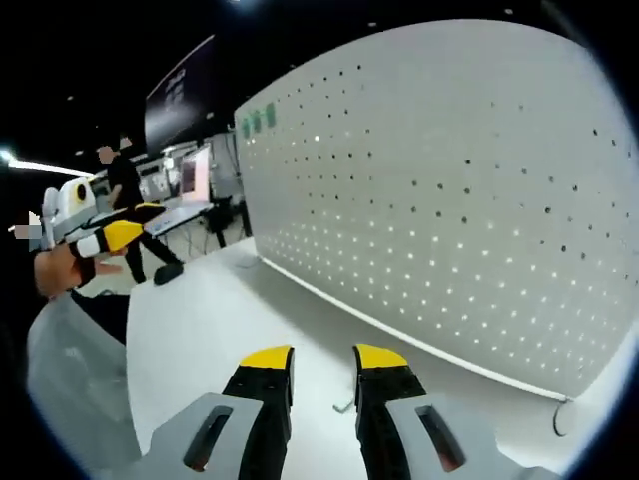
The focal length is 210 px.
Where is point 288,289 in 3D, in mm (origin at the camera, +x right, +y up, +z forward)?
(-66, -81, 393)

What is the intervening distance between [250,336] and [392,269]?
22.5 centimetres

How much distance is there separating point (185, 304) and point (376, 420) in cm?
43.8

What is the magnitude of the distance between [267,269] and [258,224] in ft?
0.344

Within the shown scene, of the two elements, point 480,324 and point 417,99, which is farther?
point 480,324

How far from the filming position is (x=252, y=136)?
1.161 feet

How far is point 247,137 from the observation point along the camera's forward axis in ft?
1.209

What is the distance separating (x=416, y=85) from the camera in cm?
13.3

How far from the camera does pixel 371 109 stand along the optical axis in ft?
0.579

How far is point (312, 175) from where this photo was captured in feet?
0.907

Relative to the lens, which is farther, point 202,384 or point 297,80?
point 297,80

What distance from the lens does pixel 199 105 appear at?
482mm

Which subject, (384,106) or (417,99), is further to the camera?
(384,106)

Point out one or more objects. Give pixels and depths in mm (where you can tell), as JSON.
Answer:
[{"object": "translucent plastic sheet", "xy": [70, 379]}, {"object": "person", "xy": [125, 191]}, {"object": "pegboard plate", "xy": [449, 200], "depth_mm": 158}, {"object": "table", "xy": [200, 320], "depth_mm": 315}]

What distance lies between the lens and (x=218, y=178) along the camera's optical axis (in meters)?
4.194

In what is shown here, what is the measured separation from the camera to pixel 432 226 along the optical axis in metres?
0.180

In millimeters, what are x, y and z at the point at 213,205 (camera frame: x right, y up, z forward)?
(-419, 158, 722)

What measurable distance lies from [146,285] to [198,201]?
43.2 centimetres
